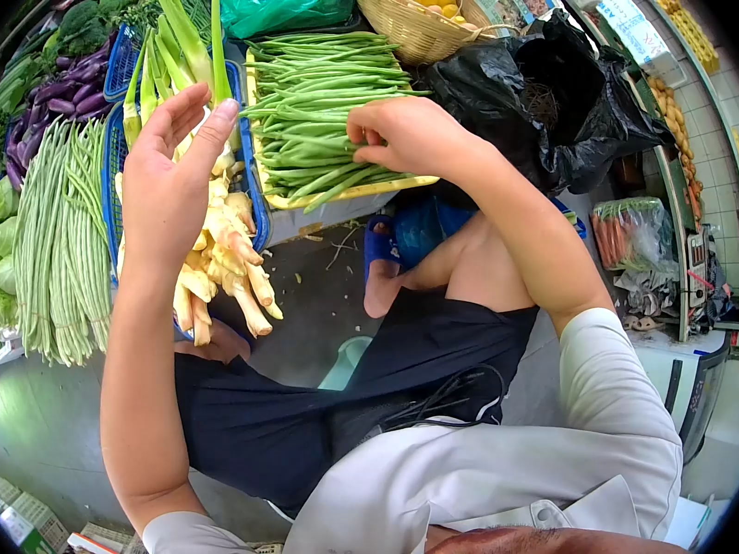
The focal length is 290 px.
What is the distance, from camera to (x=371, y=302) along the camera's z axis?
74.7cm

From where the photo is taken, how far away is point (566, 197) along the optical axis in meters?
1.027

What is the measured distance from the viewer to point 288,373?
2.583 feet

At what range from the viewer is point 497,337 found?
37.6 cm

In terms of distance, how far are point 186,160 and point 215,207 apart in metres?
0.156

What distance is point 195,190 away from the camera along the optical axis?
0.474 ft

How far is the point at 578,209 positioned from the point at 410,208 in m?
0.965

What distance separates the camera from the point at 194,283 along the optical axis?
247 mm

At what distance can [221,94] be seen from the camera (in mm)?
310

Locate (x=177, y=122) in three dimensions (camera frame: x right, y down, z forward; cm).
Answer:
(-15.8, -13.0, 17.0)

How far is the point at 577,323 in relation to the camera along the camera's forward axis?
26.9 cm

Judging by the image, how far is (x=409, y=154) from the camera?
0.864ft

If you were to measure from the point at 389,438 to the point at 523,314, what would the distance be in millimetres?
259

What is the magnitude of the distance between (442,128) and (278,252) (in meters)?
0.625

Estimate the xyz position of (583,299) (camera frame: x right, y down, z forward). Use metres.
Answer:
(0.265, 0.027, 0.276)

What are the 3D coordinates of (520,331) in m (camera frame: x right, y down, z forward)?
(0.230, 0.082, 0.384)

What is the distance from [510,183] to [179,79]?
0.473 meters

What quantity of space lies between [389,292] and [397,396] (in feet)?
1.067
